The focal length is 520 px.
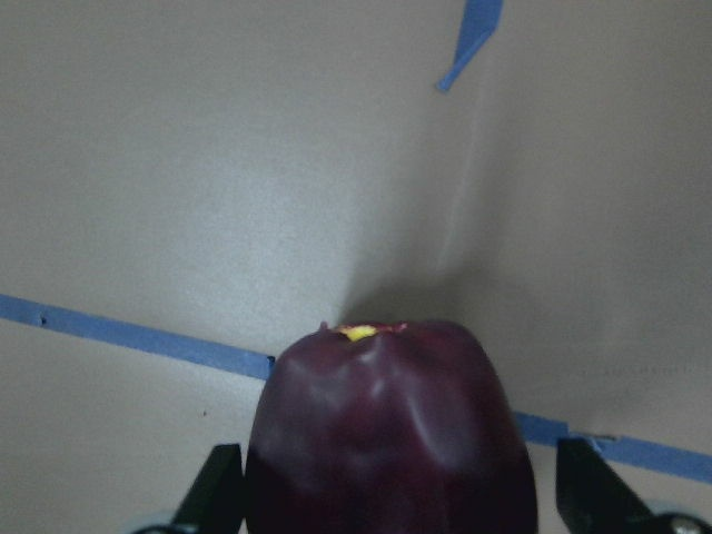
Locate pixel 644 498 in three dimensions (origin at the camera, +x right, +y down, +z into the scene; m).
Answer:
(0.093, 0.075, 0.167)

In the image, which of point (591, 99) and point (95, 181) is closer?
point (591, 99)

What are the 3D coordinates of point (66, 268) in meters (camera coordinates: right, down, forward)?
(-0.105, 0.001, 0.186)

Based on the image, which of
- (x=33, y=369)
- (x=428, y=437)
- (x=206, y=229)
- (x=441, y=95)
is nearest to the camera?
(x=428, y=437)

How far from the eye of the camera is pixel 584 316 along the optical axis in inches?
6.13

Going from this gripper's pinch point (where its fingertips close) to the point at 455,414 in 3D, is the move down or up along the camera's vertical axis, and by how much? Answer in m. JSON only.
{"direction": "up", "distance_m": 0.021}

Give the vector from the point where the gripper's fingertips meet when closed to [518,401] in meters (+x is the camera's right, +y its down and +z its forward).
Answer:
(0.040, -0.015, 0.006)

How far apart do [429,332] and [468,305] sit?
0.02 m

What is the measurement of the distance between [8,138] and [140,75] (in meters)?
0.06

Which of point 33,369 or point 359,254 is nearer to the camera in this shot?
point 359,254

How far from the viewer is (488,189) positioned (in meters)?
0.15

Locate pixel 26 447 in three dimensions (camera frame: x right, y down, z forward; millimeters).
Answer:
(-137, 75, 212)

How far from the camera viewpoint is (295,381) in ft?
0.47

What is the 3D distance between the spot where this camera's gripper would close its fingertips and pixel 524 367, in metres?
0.05

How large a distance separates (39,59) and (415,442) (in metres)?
0.17

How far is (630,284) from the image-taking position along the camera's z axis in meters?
0.15

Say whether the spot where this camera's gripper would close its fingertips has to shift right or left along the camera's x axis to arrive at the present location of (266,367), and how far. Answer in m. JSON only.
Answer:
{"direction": "left", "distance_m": 0.044}

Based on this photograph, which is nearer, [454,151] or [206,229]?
[454,151]

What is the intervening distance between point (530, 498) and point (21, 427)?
196 mm

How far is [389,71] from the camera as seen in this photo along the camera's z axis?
14.9 cm

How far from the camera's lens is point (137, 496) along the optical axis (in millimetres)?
207

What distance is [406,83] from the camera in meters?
0.15

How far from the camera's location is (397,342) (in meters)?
0.14

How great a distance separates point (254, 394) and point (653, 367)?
0.13m

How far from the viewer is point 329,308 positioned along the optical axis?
171mm

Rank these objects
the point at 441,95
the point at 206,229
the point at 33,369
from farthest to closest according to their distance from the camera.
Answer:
the point at 33,369
the point at 206,229
the point at 441,95
